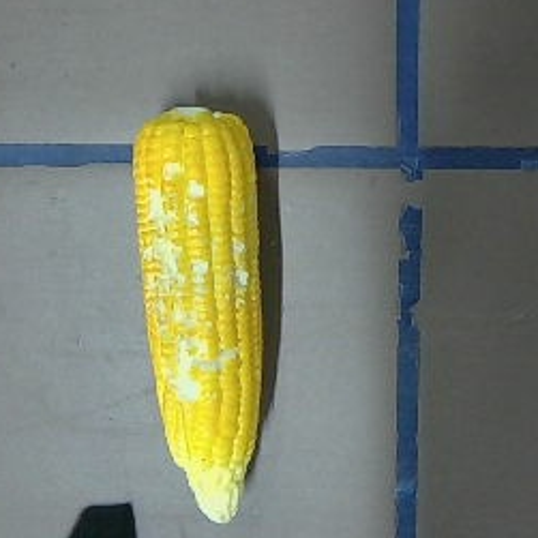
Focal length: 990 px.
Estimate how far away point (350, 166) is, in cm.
44.0
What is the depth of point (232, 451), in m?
0.424
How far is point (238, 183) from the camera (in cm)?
40.2
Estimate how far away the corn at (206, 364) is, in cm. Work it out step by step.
Real size: about 18.4 cm
Edge pixels: (190, 107), (216, 522)
Size in the image = sqrt((216 - 190)^2 + (522 - 107)^2) = 416 px
Depth = focal length * real size / size in the image = 990 * 18.4 / 416 = 43.8 cm
